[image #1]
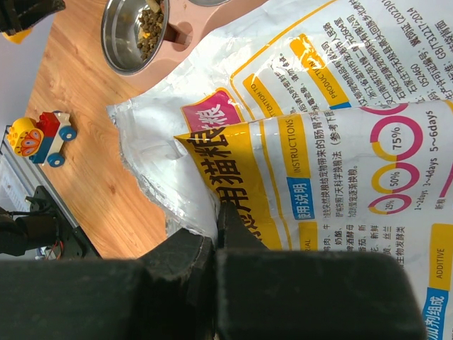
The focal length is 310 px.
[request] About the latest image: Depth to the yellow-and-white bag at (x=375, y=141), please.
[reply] 0.118 m
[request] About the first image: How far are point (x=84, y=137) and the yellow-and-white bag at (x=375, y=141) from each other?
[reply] 0.537 m
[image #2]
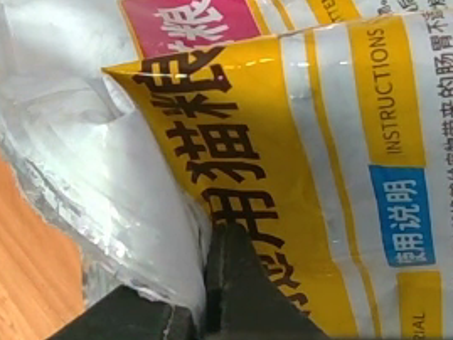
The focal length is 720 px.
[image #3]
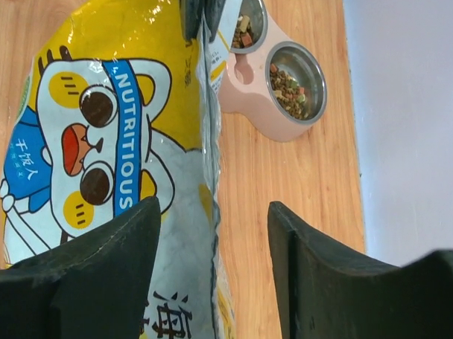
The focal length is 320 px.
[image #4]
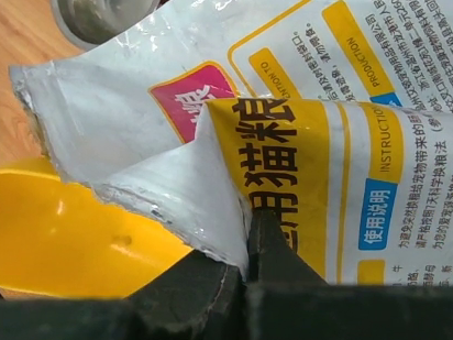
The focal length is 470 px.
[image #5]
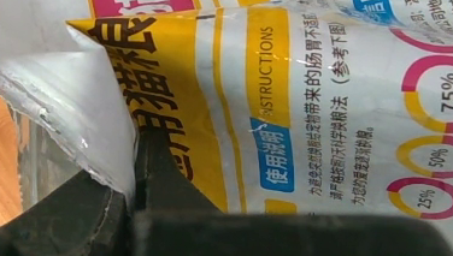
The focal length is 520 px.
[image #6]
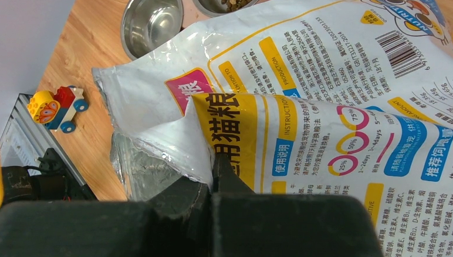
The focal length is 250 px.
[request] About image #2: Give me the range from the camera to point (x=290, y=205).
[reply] 0.137 m
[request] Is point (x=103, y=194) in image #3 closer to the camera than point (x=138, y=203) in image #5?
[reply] no
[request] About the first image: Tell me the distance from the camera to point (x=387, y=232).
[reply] 0.148 m
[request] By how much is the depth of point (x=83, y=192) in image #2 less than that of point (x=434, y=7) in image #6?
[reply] 0.102 m
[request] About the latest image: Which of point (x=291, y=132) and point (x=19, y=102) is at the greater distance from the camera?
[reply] point (x=19, y=102)
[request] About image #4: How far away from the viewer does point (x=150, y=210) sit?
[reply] 0.106 m
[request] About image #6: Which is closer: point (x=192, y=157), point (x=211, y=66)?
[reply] point (x=192, y=157)
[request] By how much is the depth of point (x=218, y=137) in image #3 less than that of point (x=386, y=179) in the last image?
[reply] 0.031 m
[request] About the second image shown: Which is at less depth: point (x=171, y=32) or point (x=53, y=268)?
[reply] point (x=171, y=32)
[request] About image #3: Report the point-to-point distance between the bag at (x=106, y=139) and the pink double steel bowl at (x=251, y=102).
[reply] 0.301 m
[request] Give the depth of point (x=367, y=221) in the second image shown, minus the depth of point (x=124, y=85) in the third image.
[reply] -0.052 m
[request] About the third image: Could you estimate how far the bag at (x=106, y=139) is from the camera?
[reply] 0.192 m
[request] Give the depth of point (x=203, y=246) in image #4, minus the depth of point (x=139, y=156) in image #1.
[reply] -0.029 m
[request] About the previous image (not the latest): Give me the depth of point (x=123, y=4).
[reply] 0.135 m
